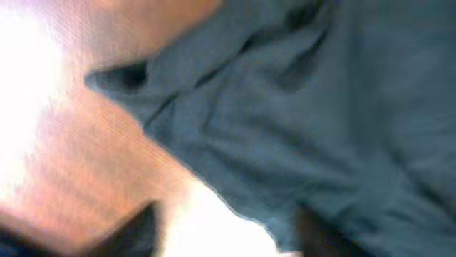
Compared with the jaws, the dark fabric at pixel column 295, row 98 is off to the right.
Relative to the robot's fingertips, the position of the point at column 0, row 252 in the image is lower.
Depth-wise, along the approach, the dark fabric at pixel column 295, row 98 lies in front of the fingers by 10.1 centimeters.
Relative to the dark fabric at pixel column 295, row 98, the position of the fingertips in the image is lower.
